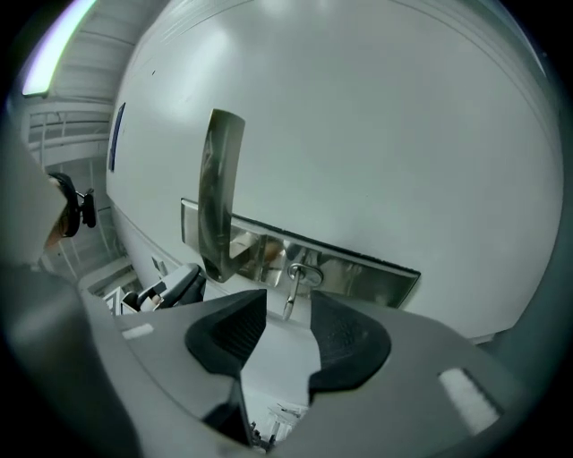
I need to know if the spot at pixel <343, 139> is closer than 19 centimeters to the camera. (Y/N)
Y
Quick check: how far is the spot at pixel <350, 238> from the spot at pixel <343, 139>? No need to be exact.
9 centimeters
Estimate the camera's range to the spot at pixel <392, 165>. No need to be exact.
9 centimeters
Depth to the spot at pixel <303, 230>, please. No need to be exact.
13 centimeters
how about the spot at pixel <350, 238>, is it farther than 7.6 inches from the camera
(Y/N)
N
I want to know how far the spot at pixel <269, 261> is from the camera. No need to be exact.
14 centimeters
